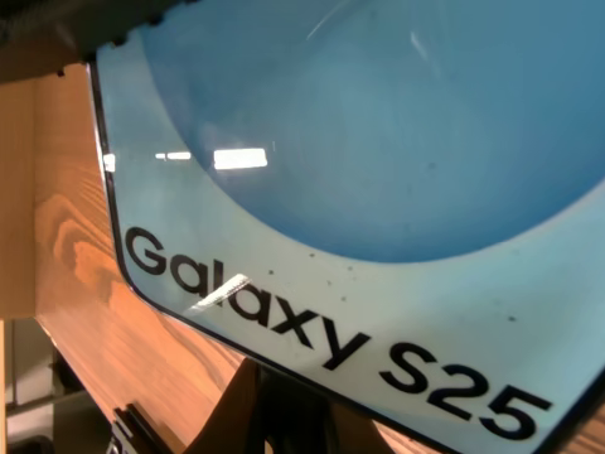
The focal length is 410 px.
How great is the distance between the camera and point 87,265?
48.9 cm

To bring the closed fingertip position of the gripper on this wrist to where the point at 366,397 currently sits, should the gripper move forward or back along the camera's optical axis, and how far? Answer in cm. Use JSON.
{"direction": "back", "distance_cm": 3.2}

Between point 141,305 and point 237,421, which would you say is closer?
point 237,421

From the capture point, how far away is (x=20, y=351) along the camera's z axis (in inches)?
62.87

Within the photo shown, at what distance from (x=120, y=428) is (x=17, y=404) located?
1647mm

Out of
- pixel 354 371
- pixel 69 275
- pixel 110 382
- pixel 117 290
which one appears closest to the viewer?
pixel 354 371

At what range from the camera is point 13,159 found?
2.034 ft

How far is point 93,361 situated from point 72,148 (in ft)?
0.88

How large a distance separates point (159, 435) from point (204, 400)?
0.326 ft

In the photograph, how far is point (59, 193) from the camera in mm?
552

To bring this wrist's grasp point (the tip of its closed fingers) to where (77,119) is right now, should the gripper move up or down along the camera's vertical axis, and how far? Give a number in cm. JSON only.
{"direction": "up", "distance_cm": 16.6}

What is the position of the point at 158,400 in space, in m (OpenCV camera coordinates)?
(-0.134, 0.161, 0.375)

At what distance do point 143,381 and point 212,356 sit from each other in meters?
0.14

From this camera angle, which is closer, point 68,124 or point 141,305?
point 141,305

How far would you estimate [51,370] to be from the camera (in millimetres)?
1688

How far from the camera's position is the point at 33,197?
0.65 metres

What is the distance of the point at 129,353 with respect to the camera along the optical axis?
414 mm

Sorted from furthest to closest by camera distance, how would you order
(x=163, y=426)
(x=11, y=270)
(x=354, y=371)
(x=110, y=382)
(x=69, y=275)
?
(x=11, y=270)
(x=69, y=275)
(x=110, y=382)
(x=163, y=426)
(x=354, y=371)

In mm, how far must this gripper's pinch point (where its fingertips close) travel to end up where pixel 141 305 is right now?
335

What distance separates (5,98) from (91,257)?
0.33 meters

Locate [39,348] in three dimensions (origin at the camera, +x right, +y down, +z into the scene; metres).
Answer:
(-1.079, 0.499, 1.642)

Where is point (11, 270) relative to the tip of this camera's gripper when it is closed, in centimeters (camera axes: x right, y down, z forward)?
(-46.7, 3.6, 54.9)

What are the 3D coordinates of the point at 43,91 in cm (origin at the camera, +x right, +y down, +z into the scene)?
(-38.1, -20.0, 58.8)

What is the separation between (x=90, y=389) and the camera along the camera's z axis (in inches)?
19.90

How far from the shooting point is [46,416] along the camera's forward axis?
170.0 cm

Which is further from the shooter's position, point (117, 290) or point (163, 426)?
point (117, 290)
